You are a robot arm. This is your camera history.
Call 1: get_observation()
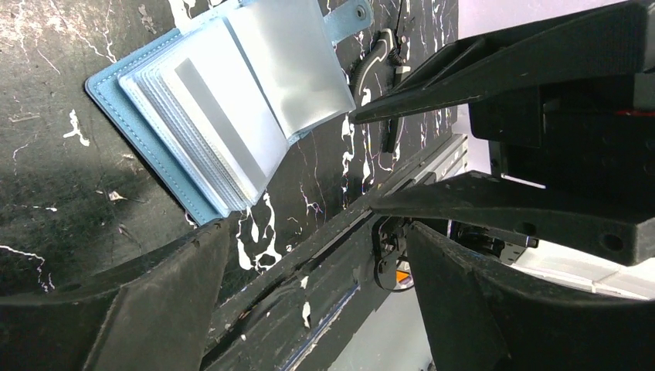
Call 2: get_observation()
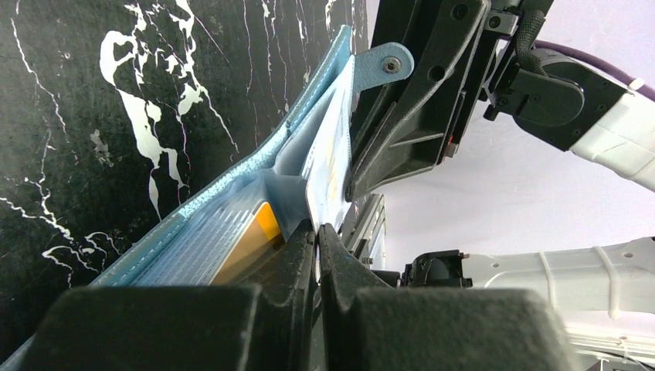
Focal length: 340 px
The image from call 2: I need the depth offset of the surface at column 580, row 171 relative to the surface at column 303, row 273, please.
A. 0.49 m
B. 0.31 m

A. 0.49 m

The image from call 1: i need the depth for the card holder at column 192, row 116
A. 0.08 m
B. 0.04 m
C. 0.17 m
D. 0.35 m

C. 0.17 m

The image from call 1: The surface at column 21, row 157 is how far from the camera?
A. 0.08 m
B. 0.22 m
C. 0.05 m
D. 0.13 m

D. 0.13 m

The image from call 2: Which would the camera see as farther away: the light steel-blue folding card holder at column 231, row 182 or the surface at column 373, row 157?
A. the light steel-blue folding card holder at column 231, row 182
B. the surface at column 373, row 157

B. the surface at column 373, row 157

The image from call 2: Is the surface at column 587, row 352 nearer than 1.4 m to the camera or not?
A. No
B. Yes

B. Yes

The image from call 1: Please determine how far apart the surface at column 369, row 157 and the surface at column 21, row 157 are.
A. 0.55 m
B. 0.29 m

B. 0.29 m

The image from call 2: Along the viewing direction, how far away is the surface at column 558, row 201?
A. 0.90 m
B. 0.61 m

B. 0.61 m

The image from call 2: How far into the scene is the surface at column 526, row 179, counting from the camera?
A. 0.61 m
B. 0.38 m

A. 0.61 m

